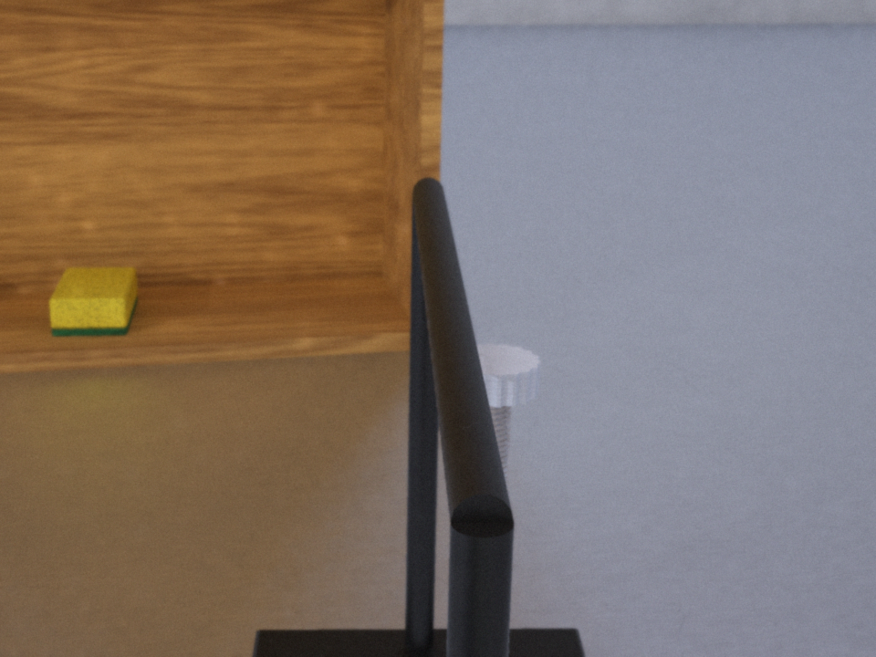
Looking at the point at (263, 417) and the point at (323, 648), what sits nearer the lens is the point at (323, 648).
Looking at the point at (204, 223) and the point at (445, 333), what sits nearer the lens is the point at (445, 333).
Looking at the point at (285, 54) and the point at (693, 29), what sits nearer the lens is the point at (285, 54).
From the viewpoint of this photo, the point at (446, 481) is 31 centimeters away.
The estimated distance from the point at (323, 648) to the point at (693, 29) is 284 centimeters.
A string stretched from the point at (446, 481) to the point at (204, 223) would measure 90 centimeters.
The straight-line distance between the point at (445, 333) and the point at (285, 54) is 80 centimeters.
